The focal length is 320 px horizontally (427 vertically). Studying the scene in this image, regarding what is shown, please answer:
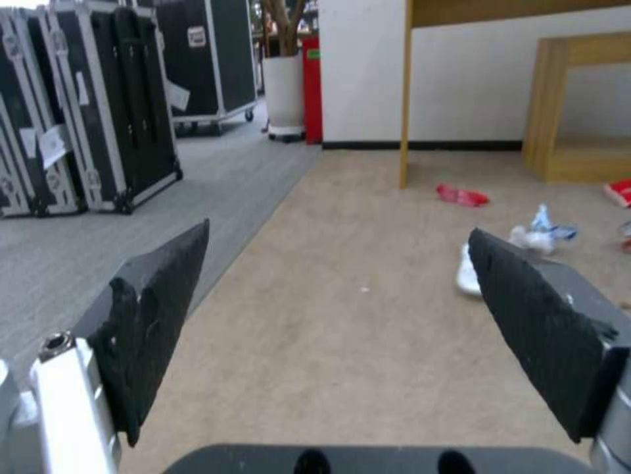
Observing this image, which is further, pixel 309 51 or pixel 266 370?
pixel 309 51

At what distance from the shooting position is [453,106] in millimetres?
1935

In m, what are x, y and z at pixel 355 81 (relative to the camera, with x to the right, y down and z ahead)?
(0.245, -0.753, 2.042)

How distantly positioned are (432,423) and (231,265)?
74.2 cm

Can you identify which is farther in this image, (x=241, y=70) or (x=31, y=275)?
(x=241, y=70)

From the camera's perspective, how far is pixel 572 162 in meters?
1.431

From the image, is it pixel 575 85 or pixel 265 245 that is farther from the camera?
pixel 575 85

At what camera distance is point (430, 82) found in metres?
1.935

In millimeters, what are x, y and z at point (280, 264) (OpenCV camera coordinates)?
(-120, 61, 1095)

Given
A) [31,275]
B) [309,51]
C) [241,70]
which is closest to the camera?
[31,275]

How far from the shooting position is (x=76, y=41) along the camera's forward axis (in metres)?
1.321

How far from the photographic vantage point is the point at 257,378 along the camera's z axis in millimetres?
720

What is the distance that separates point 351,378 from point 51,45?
1.587m

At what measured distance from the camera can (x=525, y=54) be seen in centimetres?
176.6

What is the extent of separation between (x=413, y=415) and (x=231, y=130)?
2.876 meters

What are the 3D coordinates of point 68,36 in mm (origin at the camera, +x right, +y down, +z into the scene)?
(-1033, -634, 1319)

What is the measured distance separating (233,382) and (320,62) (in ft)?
5.749

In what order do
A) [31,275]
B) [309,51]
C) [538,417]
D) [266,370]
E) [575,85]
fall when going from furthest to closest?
[309,51], [575,85], [31,275], [266,370], [538,417]

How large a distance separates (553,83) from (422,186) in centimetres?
67.8

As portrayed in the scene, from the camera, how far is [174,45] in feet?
8.741

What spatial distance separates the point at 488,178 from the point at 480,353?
1050 mm

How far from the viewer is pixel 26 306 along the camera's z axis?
99.8 centimetres

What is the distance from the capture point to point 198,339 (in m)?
0.837
